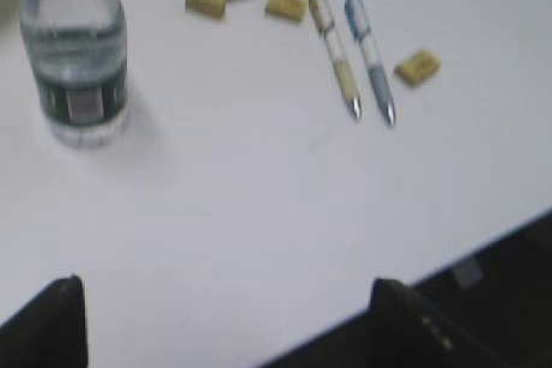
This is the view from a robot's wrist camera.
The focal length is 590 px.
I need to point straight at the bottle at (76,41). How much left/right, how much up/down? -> Left by 7.6 centimeters; up by 2.3 centimeters.
